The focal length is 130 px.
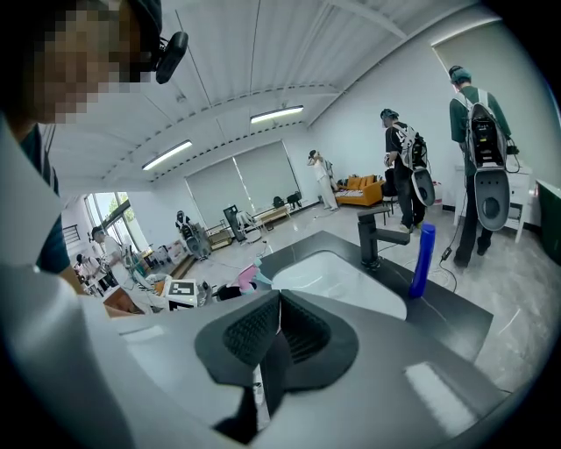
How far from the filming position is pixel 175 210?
392.4 centimetres

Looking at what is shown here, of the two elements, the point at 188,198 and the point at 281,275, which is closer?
the point at 281,275

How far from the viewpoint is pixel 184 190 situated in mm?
3865

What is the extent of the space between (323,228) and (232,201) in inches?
124.95

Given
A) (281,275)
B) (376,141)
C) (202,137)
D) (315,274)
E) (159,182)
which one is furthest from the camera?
(159,182)

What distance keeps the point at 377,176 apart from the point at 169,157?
17.529ft

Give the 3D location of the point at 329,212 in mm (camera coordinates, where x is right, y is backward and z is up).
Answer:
(1363, -3573, 323)

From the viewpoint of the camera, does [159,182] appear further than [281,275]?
Yes

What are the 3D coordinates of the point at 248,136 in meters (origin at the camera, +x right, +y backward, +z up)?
(-1.063, -3.885, 2.929)

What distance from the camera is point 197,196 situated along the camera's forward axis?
409.4 centimetres

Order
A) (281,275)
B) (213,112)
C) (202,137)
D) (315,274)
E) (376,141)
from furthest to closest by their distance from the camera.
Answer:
1. (202,137)
2. (376,141)
3. (213,112)
4. (281,275)
5. (315,274)

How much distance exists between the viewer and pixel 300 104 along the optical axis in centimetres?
281.9

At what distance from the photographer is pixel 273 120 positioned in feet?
10.954

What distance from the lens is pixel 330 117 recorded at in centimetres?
305.6

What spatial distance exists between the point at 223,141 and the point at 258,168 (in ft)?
4.712

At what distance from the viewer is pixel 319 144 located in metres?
4.162

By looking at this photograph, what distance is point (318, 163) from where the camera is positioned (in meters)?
3.286

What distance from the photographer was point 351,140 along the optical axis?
2915 mm

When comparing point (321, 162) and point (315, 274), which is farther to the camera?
point (321, 162)

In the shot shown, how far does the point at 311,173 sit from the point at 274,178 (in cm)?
137.8

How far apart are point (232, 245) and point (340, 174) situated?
4.128 meters

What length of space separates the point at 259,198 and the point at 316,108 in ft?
11.311

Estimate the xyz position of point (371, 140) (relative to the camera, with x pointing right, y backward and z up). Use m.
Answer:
(2.081, -2.391, 1.915)
